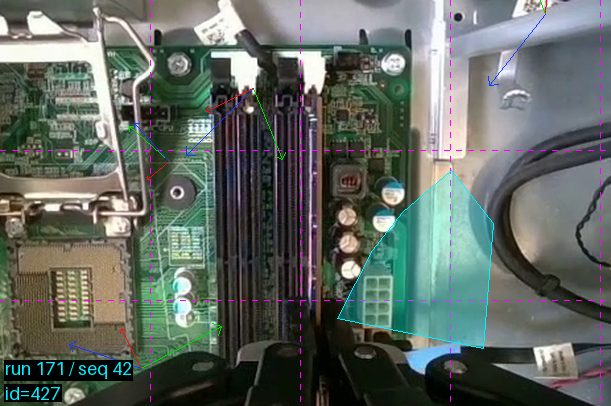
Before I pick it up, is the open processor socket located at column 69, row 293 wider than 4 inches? Nope.
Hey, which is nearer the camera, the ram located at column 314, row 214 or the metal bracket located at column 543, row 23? The metal bracket.
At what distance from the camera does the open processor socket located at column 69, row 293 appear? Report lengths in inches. 7.1 inches.
